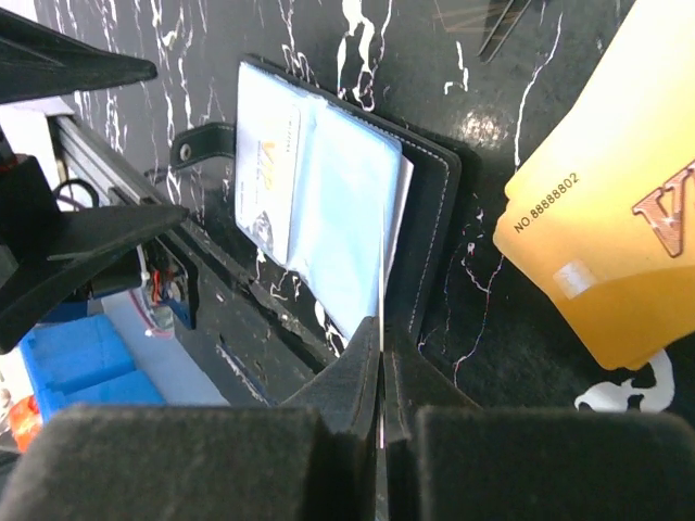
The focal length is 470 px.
The surface at column 40, row 33 has a depth from the camera of 23.5 cm.
The camera sees the surface at column 45, row 145 at a depth of 67.4 cm.
Between the surface at column 104, row 26 and the surface at column 255, row 100, the one that comes first in depth is the surface at column 255, row 100.
The camera sees the surface at column 540, row 240 at a depth of 13.2 cm.
The distance separating the surface at column 104, row 26 and the surface at column 255, row 100 is roughly 26.7 cm.
The distance from the camera to the surface at column 345, row 111 is 19.9 cm.
Between the surface at column 564, row 299 and the surface at column 540, row 240, the distance is 1.8 cm.
From the look of it, the surface at column 564, row 299 is 13.0 cm from the camera.
